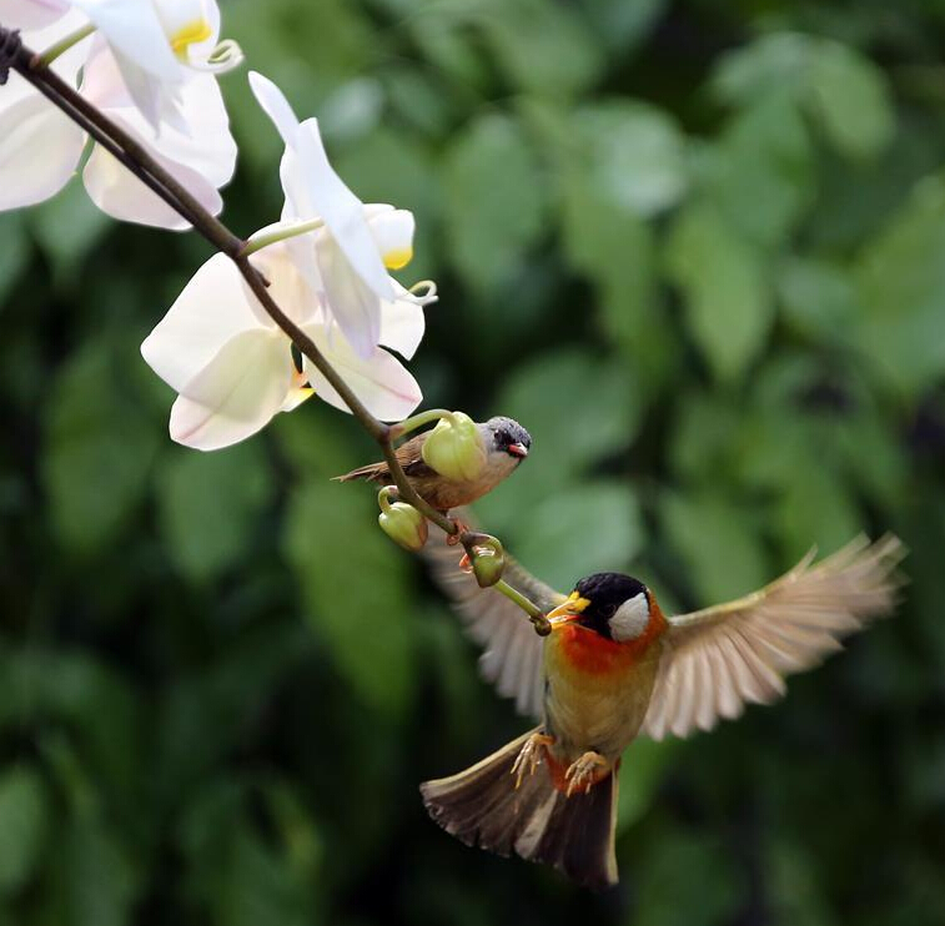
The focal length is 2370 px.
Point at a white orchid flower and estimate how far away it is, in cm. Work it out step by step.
Pixel: (340, 227)
Edges: (255, 73), (380, 337)
Size in pixels = √((380 - 255)² + (337 - 73)²) = 292 px
Physical size ≈ 10.5 cm
Depth = focal length × physical size / size in pixels = 2370 × 10.5 / 292 = 85.2 cm
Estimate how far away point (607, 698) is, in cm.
118.1
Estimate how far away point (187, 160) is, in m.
0.904
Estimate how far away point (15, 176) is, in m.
0.901
